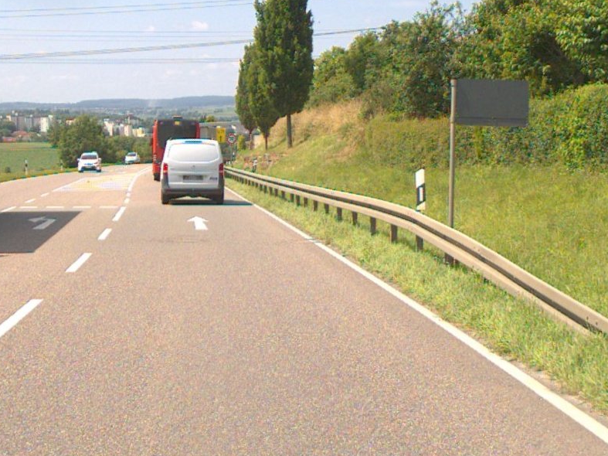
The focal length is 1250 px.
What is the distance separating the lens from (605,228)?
16.0 metres

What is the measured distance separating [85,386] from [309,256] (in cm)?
1062

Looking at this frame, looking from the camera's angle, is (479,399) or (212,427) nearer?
(212,427)

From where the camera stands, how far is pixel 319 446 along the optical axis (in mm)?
6621

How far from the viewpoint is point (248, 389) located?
8.12 meters

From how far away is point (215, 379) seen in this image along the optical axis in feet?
27.9

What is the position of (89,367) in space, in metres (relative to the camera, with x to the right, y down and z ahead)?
(-1.53, 0.94, 8.93)

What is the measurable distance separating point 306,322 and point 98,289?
354 cm

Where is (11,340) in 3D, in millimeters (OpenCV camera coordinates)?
(-2387, 877, 10189)

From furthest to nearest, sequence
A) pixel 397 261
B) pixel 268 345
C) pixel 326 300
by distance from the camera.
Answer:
pixel 397 261, pixel 326 300, pixel 268 345

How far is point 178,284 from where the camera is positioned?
14635 millimetres

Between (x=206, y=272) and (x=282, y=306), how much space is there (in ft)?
12.3

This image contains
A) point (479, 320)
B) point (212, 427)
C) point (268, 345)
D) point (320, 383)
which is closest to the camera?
point (212, 427)

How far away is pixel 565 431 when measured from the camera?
277 inches

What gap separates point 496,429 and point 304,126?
65.4 metres

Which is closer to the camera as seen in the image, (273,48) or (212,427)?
(212,427)

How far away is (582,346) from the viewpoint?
8556 mm

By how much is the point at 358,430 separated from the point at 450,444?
59 centimetres

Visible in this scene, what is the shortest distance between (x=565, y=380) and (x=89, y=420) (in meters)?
3.21

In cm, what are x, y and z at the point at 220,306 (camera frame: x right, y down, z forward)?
(-84, 75, 1252)

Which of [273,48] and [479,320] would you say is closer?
[479,320]

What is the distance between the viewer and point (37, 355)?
938cm

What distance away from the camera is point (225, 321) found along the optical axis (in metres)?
11.4
